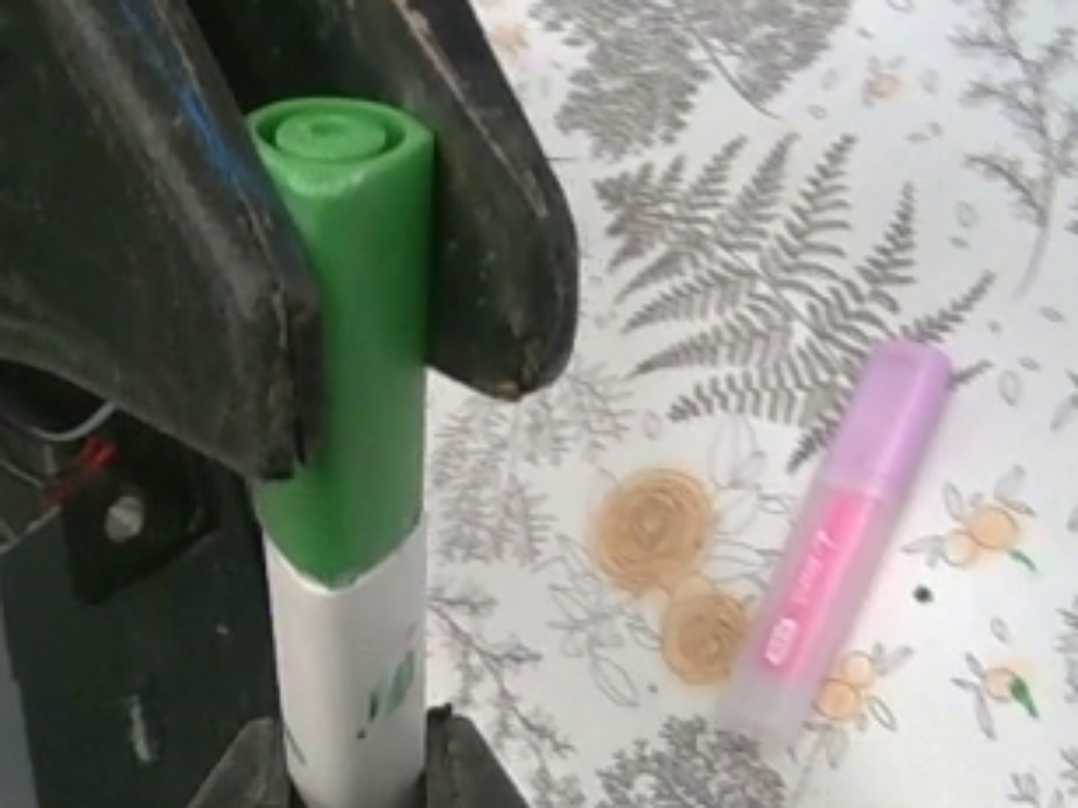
### Would a student be correct in claiming the camera is closer to the pink-lilac pen located at column 845, row 522 than to the whitish-grey pen located at column 358, row 760? Answer in JSON.
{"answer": "no"}

### If the green pen cap located at column 348, row 341 drifted to the left in the image and the pink-lilac pen located at column 845, row 522 didn't move, would the two get closer horizontally? Answer in JSON.
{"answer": "no"}

### Raising the minimum range of a depth filter until one of the whitish-grey pen located at column 358, row 760 or the pink-lilac pen located at column 845, row 522 is dropped, which goes first? Answer in JSON.
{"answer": "the whitish-grey pen"}

### If the whitish-grey pen located at column 358, row 760 slides right in the image, does the sideways gap between it and the pink-lilac pen located at column 845, row 522 get smaller? Answer in JSON.
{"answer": "yes"}

### If the photo is rotated 90 degrees clockwise, which ends up farther left: the whitish-grey pen located at column 358, row 760 or the green pen cap located at column 348, row 341? Answer in JSON.
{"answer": "the whitish-grey pen"}

### Which half of the photo, left or right, would you crop off to keep the whitish-grey pen located at column 358, row 760? Answer in JSON.
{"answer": "right"}

